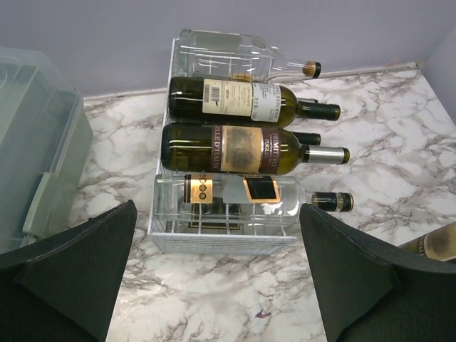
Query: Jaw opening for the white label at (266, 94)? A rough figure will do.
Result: 4 centimetres
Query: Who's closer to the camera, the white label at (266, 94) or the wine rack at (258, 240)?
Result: the wine rack
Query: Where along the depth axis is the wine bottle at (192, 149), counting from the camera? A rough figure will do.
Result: 40 centimetres
